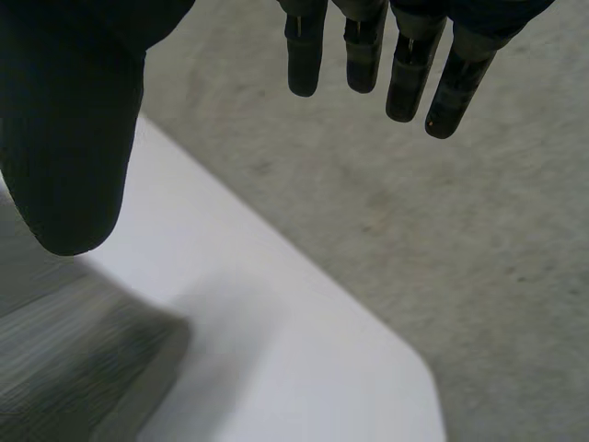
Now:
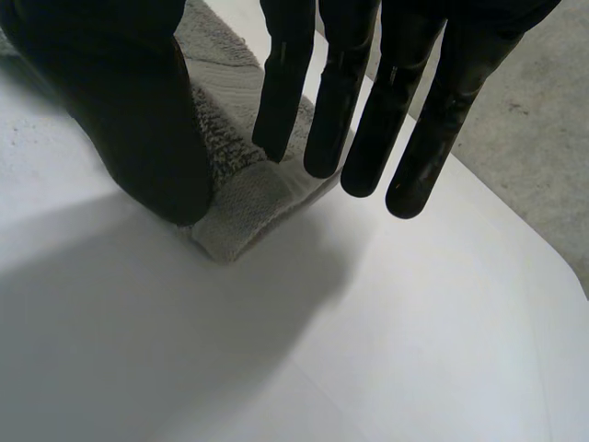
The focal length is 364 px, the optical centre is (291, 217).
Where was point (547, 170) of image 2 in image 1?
[398, 283]
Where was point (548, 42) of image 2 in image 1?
[384, 180]
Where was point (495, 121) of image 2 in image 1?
[352, 241]
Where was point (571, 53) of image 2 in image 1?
[402, 190]
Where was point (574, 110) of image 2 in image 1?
[411, 235]
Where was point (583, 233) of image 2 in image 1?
[433, 335]
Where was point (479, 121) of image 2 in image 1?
[340, 241]
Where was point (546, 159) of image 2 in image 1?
[396, 274]
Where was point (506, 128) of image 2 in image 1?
[362, 247]
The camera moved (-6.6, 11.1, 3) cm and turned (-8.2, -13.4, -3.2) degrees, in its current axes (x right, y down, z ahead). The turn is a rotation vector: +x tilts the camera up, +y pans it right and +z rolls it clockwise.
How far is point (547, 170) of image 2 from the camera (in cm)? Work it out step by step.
In image 1: (398, 283)
Lens distortion: small
Corrected for the turn = (398, 283) rotated by (8.2, 13.4, 3.2) degrees = (493, 243)
Shift in y = 243 − 170 = 73 px
Pixels from centre = 243 − 217 = 26 px
Depth = (focal length × move down − pixels from centre × move ahead) ÷ shift = (364 × 11.1 − 26 × 3) ÷ 73 = (4040.4 − 78) ÷ 73 = 3962.4 ÷ 73 = 54.3 cm
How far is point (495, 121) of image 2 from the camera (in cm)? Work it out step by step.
In image 1: (352, 241)
Lens distortion: small
Corrected for the turn = (352, 241) rotated by (8.2, 13.4, 3.2) degrees = (445, 195)
Shift in y = 195 − 121 = 74 px
Pixels from centre = 195 − 217 = -22 px
Depth = (focal length × move down − pixels from centre × move ahead) ÷ shift = (364 × 11.1 − (-22) × 3) ÷ 74 = (4040.4 − (-66)) ÷ 74 = 4106.4 ÷ 74 = 55.5 cm
